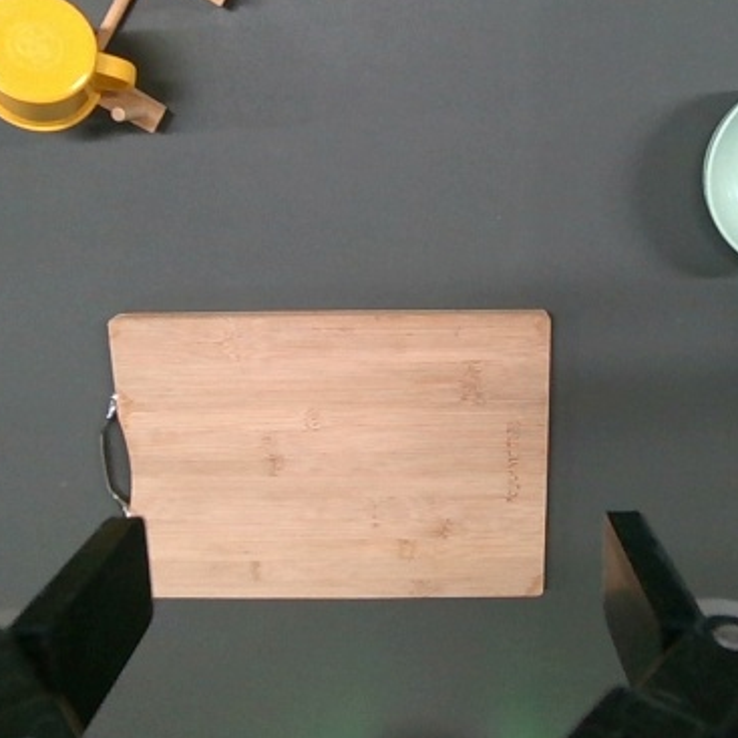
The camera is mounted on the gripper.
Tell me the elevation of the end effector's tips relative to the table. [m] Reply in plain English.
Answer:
The tool tip's height over the table is 0.423 meters.
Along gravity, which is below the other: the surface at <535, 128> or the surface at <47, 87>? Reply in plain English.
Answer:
The one that's lower is the surface at <535, 128>.
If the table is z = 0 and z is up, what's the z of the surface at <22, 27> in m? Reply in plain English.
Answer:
Relative to the table, the height of the surface at <22, 27> is 0.103 meters.
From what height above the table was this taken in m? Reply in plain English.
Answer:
The camera is 0.569 meters above the table.
